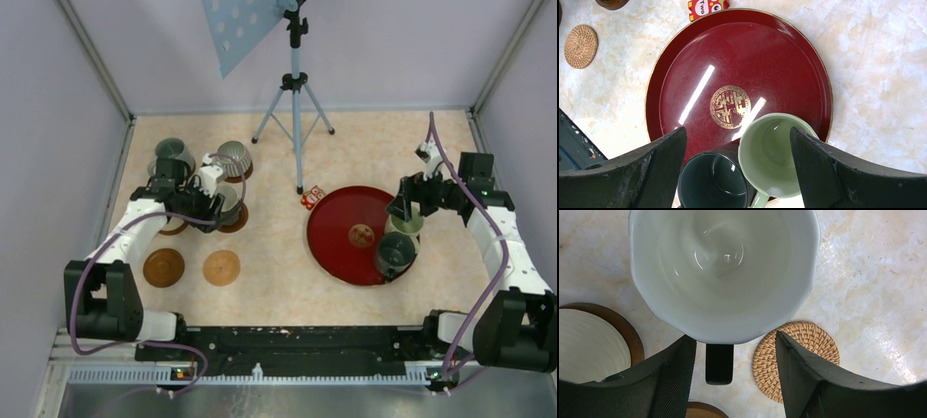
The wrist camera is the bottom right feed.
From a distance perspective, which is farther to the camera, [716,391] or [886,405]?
[716,391]

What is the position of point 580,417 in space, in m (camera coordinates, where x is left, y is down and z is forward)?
(0.032, 0.021, 0.043)

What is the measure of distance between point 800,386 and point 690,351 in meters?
0.07

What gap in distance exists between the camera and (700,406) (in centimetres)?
24.5

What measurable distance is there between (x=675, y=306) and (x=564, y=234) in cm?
16.7

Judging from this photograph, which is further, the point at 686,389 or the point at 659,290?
the point at 686,389

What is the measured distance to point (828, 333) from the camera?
247 mm

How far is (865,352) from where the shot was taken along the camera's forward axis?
0.26m

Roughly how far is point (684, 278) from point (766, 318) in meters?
0.05

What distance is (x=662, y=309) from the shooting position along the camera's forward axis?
9.6cm

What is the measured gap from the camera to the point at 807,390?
86 millimetres

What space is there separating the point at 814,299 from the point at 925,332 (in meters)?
0.15

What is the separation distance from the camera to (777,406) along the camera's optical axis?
264mm

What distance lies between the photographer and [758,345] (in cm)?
23.9

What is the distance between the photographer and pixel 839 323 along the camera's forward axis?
245mm

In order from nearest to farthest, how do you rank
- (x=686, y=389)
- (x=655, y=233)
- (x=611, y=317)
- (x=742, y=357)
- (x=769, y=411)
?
(x=655, y=233) < (x=686, y=389) < (x=611, y=317) < (x=742, y=357) < (x=769, y=411)

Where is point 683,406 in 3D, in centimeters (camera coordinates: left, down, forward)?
(3.1, 4.7, 11.3)

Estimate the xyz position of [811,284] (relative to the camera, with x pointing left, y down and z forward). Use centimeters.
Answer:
(-3.1, -1.4, 10.2)

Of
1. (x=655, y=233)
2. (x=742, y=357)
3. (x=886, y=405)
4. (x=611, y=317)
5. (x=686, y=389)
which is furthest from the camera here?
(x=742, y=357)

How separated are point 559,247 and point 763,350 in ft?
0.71

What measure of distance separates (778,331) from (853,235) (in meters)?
0.14

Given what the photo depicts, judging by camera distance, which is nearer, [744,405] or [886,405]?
[886,405]

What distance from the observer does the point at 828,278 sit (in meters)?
0.23
